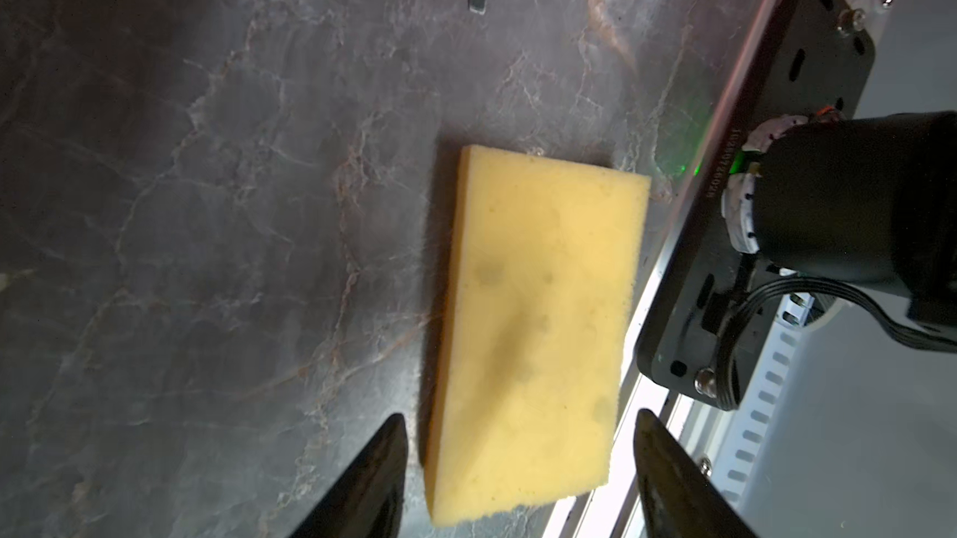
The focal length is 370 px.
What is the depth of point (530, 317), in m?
0.125
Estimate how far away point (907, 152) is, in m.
0.115
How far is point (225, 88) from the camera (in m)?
0.104
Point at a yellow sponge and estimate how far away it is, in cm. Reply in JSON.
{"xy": [548, 218], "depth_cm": 12.3}
